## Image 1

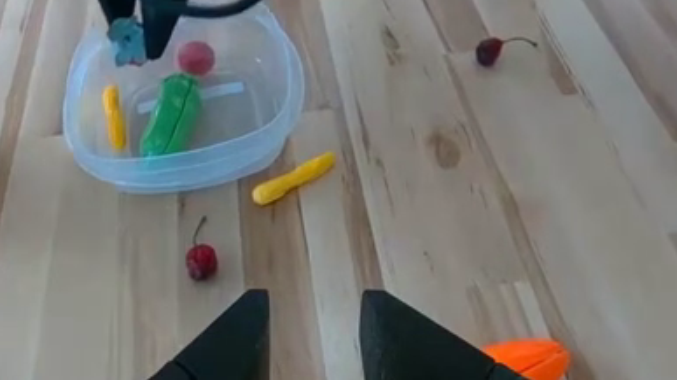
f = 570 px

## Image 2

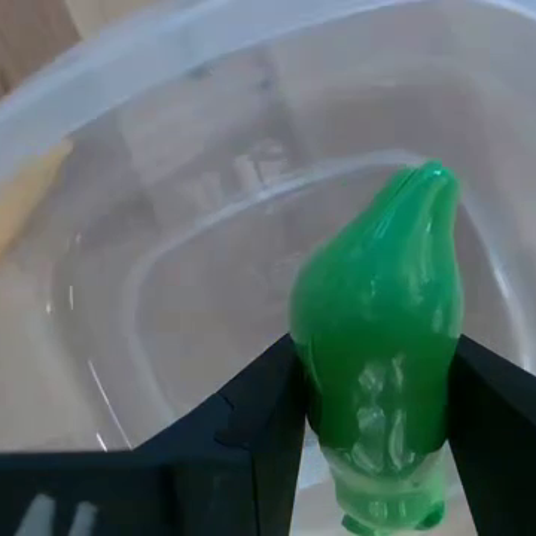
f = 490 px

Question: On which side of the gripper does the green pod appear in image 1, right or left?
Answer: left

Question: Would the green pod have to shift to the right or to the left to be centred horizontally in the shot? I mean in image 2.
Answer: left

